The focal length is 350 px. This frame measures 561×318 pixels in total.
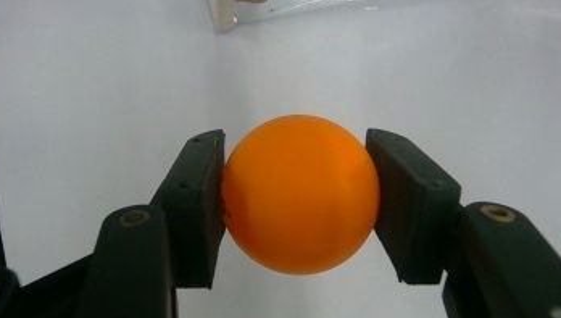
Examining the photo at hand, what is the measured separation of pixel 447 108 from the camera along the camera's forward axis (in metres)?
0.21

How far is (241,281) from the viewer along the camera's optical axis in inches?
8.51

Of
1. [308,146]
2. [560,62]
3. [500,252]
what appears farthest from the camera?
[560,62]

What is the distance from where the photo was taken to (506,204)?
0.21 meters

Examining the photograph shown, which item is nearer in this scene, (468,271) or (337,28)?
(468,271)

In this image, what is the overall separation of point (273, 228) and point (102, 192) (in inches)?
6.73

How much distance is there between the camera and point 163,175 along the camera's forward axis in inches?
8.52

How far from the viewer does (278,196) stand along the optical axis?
86mm

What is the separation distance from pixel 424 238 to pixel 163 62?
189 millimetres

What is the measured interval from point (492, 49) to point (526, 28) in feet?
0.07

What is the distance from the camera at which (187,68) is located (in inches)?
8.49

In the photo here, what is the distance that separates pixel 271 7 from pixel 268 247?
171 millimetres

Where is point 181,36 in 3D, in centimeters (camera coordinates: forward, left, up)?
(21.6, 6.1, 7.6)

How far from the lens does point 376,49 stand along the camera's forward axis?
0.702 feet

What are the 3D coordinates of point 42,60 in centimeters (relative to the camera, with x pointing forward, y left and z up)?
(21.7, 15.0, 6.2)

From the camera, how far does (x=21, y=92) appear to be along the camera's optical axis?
217 mm

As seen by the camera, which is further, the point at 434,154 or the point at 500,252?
the point at 434,154

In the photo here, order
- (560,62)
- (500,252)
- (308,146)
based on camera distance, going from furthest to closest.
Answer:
(560,62), (308,146), (500,252)

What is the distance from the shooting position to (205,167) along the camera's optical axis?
0.09 meters

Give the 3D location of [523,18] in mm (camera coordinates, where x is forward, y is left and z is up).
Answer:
(212, -144, 83)

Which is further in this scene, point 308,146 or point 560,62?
point 560,62

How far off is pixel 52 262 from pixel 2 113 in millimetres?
100

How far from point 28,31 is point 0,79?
36mm
